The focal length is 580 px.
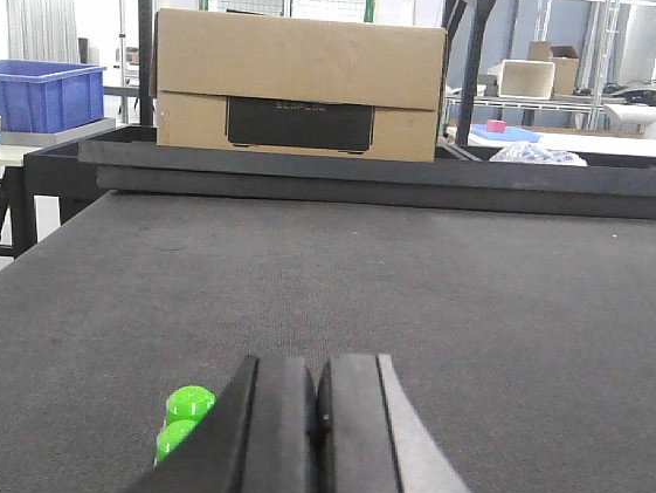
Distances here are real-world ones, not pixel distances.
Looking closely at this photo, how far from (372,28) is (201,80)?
28.0cm

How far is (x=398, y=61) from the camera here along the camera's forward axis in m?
0.909

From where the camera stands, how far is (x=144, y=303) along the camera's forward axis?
54.3 cm

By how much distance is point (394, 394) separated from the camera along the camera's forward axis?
0.097 metres

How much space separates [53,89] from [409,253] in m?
1.117

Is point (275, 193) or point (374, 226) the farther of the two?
point (275, 193)

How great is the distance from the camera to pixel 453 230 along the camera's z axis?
0.852 metres

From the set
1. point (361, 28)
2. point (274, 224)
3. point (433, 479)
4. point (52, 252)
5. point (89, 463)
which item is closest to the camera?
point (433, 479)

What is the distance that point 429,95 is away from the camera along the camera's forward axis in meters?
0.927

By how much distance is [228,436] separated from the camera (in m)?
0.084

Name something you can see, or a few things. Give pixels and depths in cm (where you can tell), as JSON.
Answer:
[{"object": "large brown cardboard box", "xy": [295, 84], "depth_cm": 90.4}, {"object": "small bright green studded block", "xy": [186, 426]}]

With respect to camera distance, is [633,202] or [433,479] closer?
[433,479]

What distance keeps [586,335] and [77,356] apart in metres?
0.445

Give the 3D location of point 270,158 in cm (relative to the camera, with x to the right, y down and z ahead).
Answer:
(-9.1, -13.8, 90.4)

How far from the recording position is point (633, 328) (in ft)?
1.885

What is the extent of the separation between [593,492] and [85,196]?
1172 millimetres

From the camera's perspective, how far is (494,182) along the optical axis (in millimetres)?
945

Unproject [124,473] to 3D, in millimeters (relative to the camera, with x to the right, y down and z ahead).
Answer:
(-116, 130, 333)
